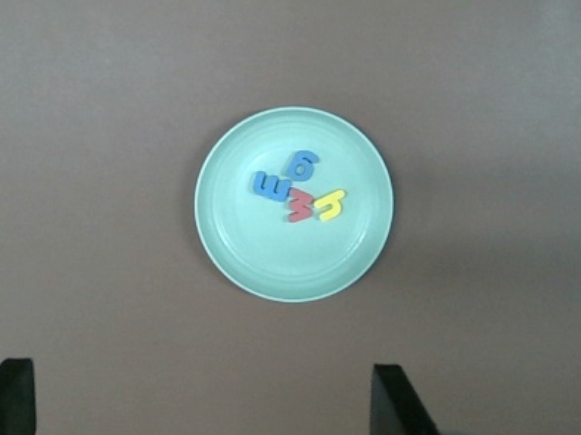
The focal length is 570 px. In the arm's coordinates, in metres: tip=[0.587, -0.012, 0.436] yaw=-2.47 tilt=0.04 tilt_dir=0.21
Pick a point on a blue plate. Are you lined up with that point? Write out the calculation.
Blue plate: pixel (292, 202)
Spot straight below the gripper: (248, 206)
Error right in the image ~ 0.047 m
Error up in the image ~ 0.004 m
Image right, in the arm's axes = (cos(yaw), sin(yaw)) = (cos(-2.47), sin(-2.47)) = (-0.783, -0.622)
Image up, in the arm's axes = (-sin(yaw), cos(yaw)) = (0.622, -0.783)
Move = error right * image right + error up * image up = 0.047 * (-0.783, -0.622) + 0.004 * (0.622, -0.783) = (-0.034, -0.032) m
Goal = tip + move = (0.587, -0.012) + (-0.034, -0.032) = (0.553, -0.044) m
Distance to move = sqrt((-0.034)**2 + (-0.032)**2) = 0.047 m
Lined up (within 0.02 m)? 0.047 >= 0.02, so no
